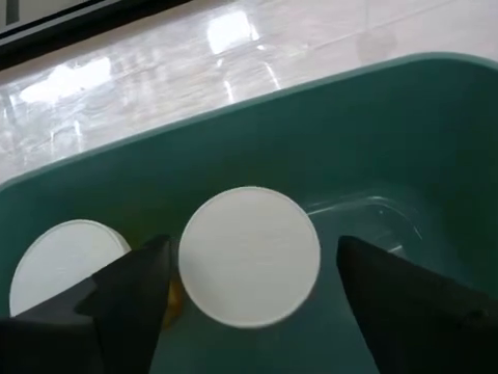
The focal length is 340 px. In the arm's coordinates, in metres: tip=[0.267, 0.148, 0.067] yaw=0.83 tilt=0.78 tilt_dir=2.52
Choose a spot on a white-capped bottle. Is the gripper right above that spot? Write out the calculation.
White-capped bottle: pixel (248, 258)
Going straight down, the gripper lands at: (257, 249)
Error right in the picture ≈ -0.003 m
Error up in the picture ≈ -0.003 m
Picture right, in the arm's axes = (cos(yaw), sin(yaw)) = (cos(0.83), sin(0.83)) = (0.675, 0.738)
Picture up, in the arm's axes = (-sin(yaw), cos(yaw)) = (-0.738, 0.675)
Move = error right × picture right + error up × picture up = -0.003 × (0.675, 0.738) + (-0.003) × (-0.738, 0.675) = (0.000, -0.004) m
Goal = tip + move = (0.267, 0.148) + (0.000, -0.004) = (0.267, 0.144) m
Distance to move = √(0.000² + (-0.004)²) = 0.004 m
Lined up (within 0.02 m)? 0.004 < 0.02, so yes
